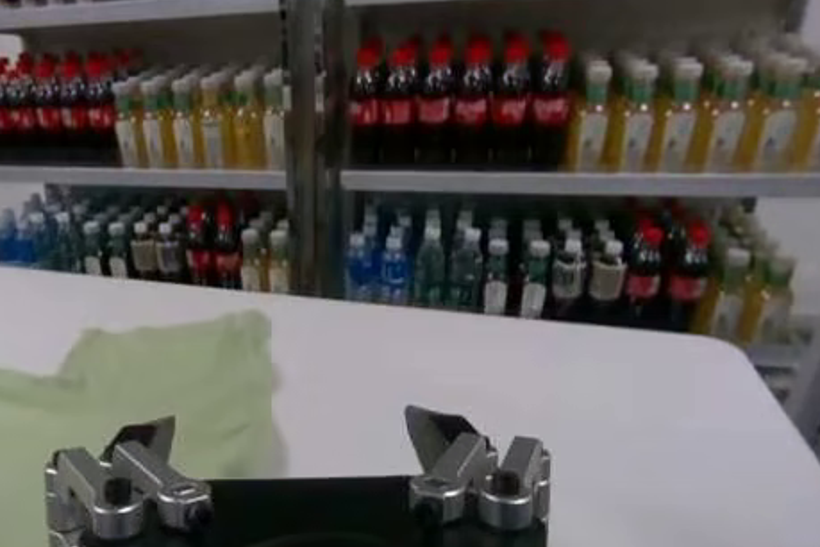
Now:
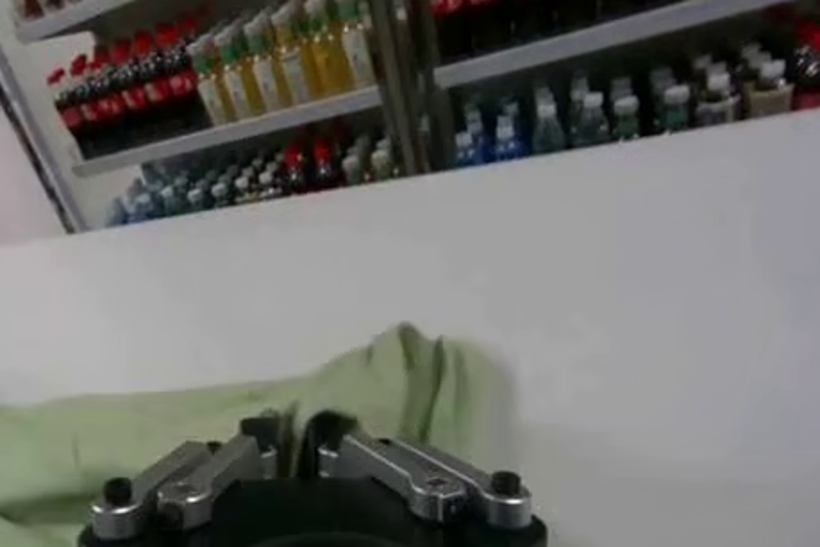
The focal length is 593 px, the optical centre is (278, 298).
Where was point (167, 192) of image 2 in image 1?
[63, 217]
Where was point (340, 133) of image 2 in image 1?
[247, 201]
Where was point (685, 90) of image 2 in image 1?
[547, 246]
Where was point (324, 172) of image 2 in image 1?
[222, 238]
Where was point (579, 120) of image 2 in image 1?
[459, 248]
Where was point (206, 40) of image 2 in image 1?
[133, 83]
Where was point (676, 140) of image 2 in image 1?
[508, 324]
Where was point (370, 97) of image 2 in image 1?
[278, 180]
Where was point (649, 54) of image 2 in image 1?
[526, 202]
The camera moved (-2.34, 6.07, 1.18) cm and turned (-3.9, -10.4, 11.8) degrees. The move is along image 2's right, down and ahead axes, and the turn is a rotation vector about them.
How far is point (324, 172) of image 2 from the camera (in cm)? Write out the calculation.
Match in image 1: (222, 238)
Lens distortion: small
Corrected for the turn = (222, 238) rotated by (3.9, 10.4, -11.8) degrees = (314, 199)
Shift in y = 199 - 172 = 27 px
Pixels from centre = 199 - 298 = -99 px
Depth = (focal length * move down - pixels from centre * move ahead) / shift = (593 * 6.07 - (-99) * 1.18) / 27 = (3599.51 - (-116.82)) / 27 = 3716.33 / 27 = 137.6 cm
